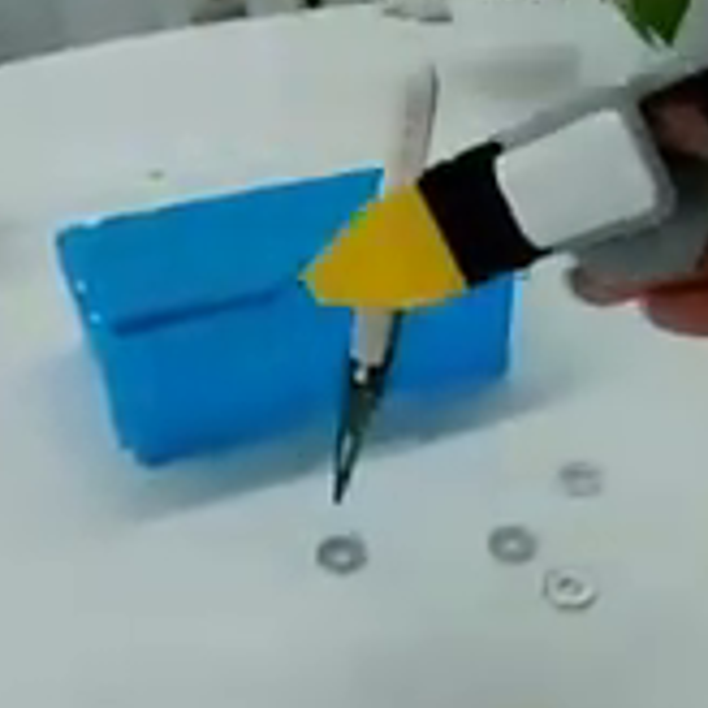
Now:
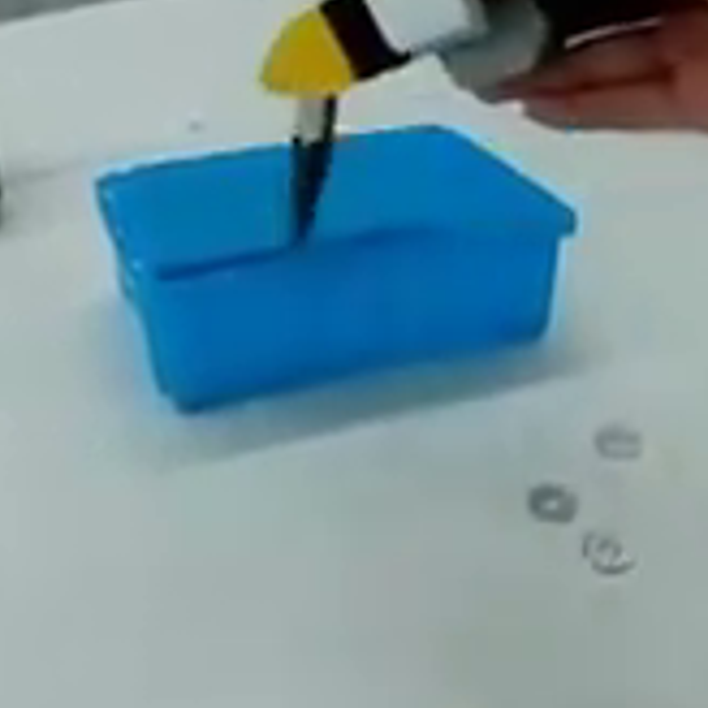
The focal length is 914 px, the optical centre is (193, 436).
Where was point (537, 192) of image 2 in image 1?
hidden
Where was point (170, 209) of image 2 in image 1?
[130, 261]
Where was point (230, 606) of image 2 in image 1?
[195, 655]
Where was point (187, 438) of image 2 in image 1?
[150, 488]
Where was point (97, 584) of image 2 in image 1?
[63, 637]
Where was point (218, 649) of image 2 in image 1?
[182, 699]
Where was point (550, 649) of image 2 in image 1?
[513, 688]
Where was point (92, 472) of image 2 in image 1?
[57, 526]
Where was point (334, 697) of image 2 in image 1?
out of view
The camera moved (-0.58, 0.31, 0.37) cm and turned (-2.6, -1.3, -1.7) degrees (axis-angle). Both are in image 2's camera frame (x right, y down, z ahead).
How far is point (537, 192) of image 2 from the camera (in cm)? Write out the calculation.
Match in image 1: hidden, so can't triangulate
Depth: about 33.9 cm
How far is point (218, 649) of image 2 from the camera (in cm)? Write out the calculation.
Match in image 1: (182, 699)
Lens distortion: small
Without the rotation = (182, 699) rotated by (2.6, 1.3, 1.7) degrees = (196, 654)
Parallax in x = 196 - 218 = -22 px
Pixels from centre = 196 - 193 = 3 px
Depth = (focal length * move right - pixels from centre * move ahead) / parallax = (914 * (-0.58) - 3 * 0.37) / (-22) = (-530.12 - 1.11) / (-22) = -531.23 / (-22) = 24.1 cm
